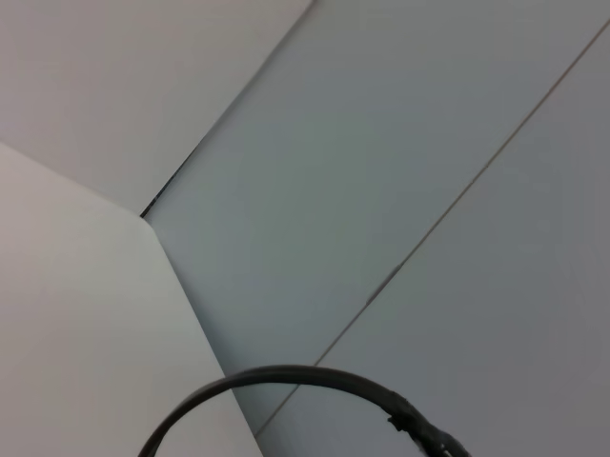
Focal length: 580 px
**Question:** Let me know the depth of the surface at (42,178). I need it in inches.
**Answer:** ~26.8 inches

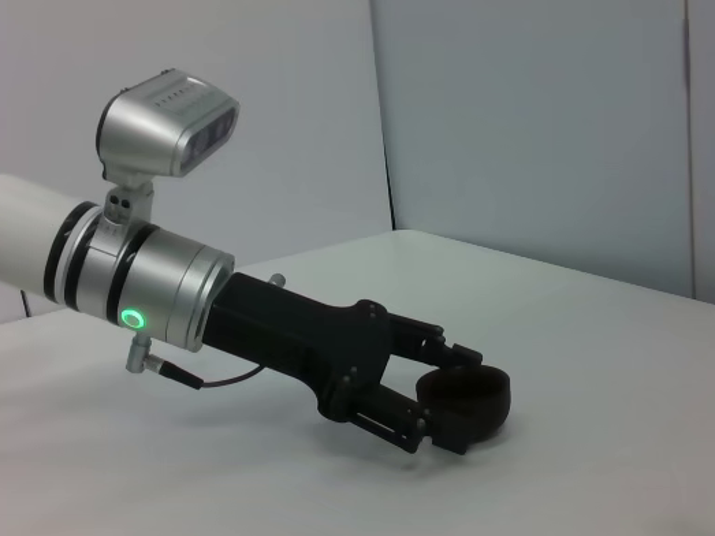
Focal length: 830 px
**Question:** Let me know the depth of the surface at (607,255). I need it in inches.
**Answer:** ~27.6 inches

